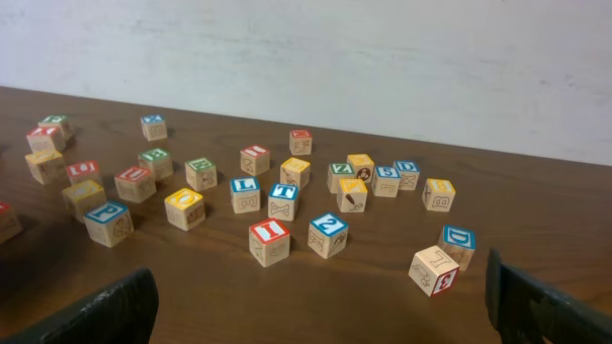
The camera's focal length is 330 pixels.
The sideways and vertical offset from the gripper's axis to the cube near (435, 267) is 0.105 meters right and 0.125 meters down.
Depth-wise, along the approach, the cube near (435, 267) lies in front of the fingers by 0.166 meters.
